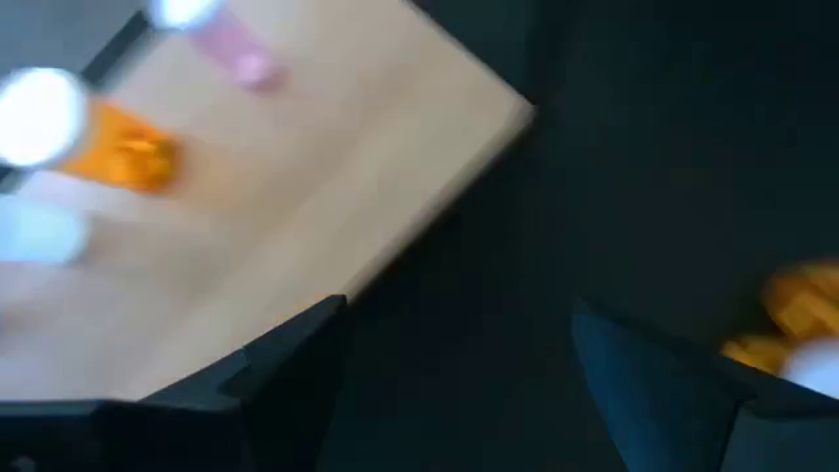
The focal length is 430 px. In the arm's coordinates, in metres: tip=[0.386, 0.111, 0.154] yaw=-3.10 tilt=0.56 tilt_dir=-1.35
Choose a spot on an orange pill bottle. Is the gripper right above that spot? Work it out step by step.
Orange pill bottle: at (121, 144)
Going straight down, the gripper lands at: (470, 321)
Error right in the image ≈ -0.164 m
Error up in the image ≈ 0.083 m
Image right, in the arm's axes = (cos(yaw), sin(yaw)) = (cos(-3.10), sin(-3.10)) = (-0.999, -0.042)
Image up, in the arm's axes = (-sin(yaw), cos(yaw)) = (0.042, -0.999)
Move = error right × image right + error up × image up = -0.164 × (-0.999, -0.042) + 0.083 × (0.042, -0.999) = (0.167, -0.076) m
New position = tip + move = (0.386, 0.111) + (0.167, -0.076) = (0.553, 0.035) m
Distance to move = √(0.167² + (-0.076)²) = 0.183 m
Lined up (within 0.02 m)? 0.183 ≥ 0.02, so no
